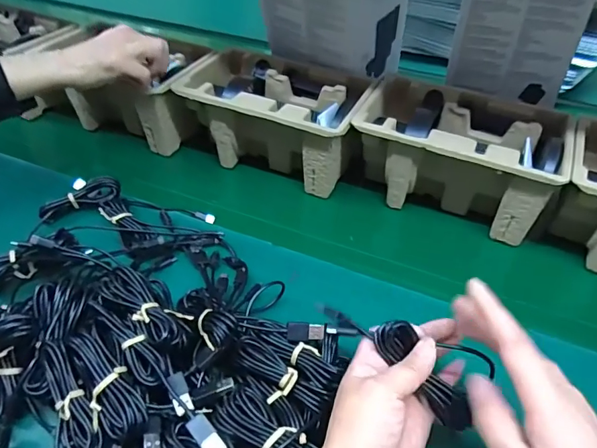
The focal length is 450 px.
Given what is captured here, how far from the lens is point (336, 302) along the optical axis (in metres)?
0.468

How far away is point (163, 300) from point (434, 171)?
328 millimetres

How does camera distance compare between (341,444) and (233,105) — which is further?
(233,105)

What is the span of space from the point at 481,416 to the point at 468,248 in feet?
1.051

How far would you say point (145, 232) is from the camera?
1.601 feet

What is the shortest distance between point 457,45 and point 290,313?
435 millimetres

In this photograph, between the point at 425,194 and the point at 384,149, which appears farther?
the point at 425,194

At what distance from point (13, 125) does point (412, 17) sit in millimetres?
709

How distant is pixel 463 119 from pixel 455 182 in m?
0.079

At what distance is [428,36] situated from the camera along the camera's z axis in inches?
34.52

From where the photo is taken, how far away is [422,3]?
2.710ft

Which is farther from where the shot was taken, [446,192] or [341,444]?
[446,192]

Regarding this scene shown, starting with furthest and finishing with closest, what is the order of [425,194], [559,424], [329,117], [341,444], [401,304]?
1. [425,194]
2. [329,117]
3. [401,304]
4. [341,444]
5. [559,424]

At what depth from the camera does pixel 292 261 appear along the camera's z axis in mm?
478

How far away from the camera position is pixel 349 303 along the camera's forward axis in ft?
1.541

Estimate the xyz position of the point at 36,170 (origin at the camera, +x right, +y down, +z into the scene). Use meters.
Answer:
(-0.381, -0.079, 0.654)

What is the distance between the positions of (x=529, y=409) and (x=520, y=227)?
294 millimetres

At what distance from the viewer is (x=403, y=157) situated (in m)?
0.499

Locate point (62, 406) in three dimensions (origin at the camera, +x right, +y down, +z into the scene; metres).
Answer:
(-0.160, 0.124, 0.306)

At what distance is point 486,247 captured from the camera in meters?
0.540

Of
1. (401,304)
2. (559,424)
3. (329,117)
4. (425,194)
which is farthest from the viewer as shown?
(425,194)

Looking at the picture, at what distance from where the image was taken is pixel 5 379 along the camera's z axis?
347 millimetres

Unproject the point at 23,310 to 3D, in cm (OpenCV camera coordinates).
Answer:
(-22.1, 7.0, 36.2)
